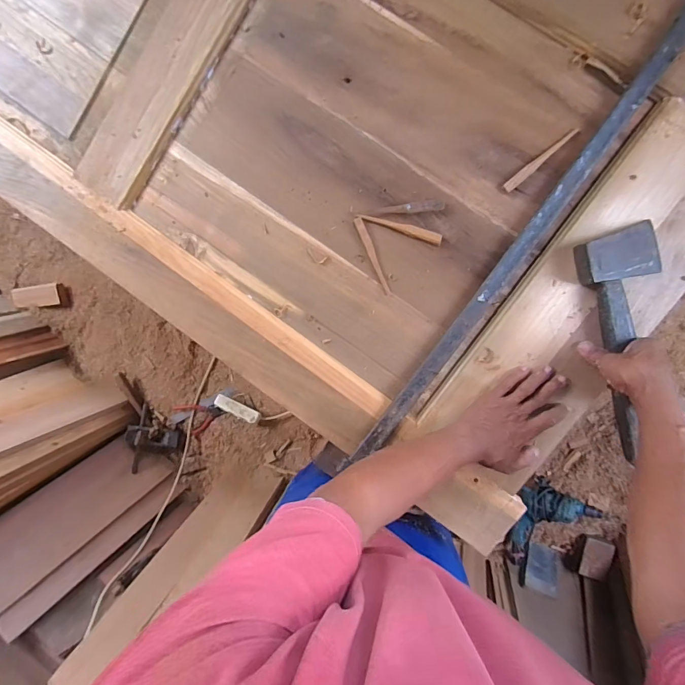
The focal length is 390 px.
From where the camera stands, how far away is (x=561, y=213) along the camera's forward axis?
0.582 m

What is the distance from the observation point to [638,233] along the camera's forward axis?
21.76 inches

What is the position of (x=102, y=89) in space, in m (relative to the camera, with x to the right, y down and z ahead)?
(-0.406, -0.429, 0.668)

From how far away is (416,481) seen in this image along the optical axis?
1.545 feet

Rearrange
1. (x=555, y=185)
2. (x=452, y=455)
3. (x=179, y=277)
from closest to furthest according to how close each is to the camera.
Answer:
(x=452, y=455), (x=555, y=185), (x=179, y=277)

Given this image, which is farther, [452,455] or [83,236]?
[83,236]

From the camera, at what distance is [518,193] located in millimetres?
587

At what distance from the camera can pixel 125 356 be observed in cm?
146.5

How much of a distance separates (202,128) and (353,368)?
469mm

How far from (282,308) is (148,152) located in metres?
0.347

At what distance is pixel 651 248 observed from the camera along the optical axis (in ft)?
1.844

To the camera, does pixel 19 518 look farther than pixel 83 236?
Yes

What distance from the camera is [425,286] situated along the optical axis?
61.6cm

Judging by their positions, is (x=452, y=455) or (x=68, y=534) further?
(x=68, y=534)

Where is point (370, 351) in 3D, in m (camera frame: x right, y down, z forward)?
(0.045, 0.015, 0.645)

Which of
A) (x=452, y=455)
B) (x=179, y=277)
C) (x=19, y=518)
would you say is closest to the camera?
(x=452, y=455)

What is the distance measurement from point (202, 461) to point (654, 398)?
1379 mm

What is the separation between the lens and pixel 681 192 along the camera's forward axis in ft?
1.803

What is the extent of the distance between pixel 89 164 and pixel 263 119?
321 mm

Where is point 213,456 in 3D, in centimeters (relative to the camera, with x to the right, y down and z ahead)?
(-46.7, 41.6, 143.4)

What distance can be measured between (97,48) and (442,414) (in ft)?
2.736

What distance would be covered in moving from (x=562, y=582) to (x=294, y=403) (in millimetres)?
1141

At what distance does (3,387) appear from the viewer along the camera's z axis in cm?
133.3
